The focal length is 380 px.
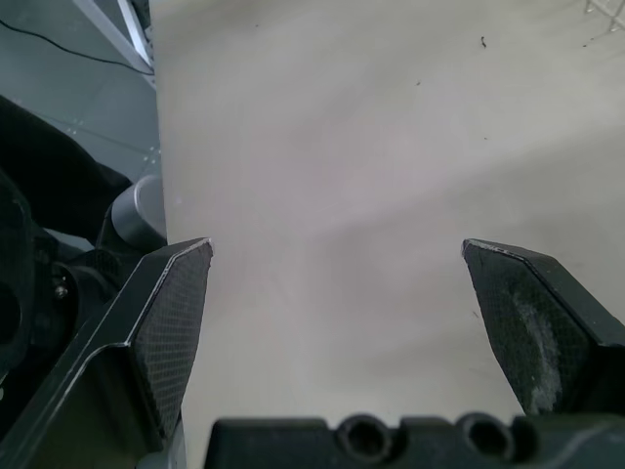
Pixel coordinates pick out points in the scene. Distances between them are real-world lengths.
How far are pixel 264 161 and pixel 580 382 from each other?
16.5 centimetres

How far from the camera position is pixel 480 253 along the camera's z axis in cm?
9.2

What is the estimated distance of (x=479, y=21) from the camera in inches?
7.36

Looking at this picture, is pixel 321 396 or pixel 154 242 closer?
pixel 321 396

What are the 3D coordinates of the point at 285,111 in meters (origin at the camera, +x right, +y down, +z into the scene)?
(-0.014, -0.066, 0.206)

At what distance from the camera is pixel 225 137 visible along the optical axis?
215 mm

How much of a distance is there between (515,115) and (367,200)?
72mm

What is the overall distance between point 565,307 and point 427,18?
0.605ft

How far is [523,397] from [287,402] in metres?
0.096

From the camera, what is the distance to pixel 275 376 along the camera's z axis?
6.10 inches

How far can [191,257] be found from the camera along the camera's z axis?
8.8 cm

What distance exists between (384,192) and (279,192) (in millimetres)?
51

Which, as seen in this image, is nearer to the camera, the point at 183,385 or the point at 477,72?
the point at 183,385

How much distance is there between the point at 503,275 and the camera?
0.082 meters

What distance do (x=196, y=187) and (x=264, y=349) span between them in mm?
98

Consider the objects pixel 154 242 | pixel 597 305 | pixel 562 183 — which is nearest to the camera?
pixel 597 305

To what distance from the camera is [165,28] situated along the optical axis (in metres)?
0.275

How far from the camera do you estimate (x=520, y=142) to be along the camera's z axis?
0.157 meters

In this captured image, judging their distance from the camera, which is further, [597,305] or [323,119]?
[323,119]

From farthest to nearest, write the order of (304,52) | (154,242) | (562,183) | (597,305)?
(154,242) > (304,52) > (562,183) > (597,305)

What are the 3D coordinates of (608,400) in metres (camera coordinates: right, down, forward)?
(0.047, 0.026, 0.060)

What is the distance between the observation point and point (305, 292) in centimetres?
16.4

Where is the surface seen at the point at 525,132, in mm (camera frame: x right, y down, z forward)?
(89, -42, 158)
